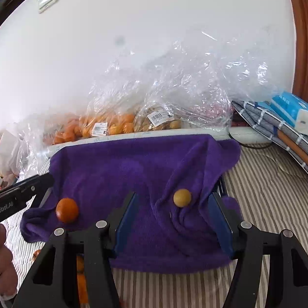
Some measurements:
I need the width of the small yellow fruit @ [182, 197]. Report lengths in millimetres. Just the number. 25
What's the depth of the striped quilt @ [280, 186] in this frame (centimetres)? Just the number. 20
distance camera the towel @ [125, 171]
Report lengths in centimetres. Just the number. 26
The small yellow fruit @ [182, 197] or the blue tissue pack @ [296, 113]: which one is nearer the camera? small yellow fruit
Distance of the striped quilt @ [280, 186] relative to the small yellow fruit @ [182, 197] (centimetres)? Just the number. 17
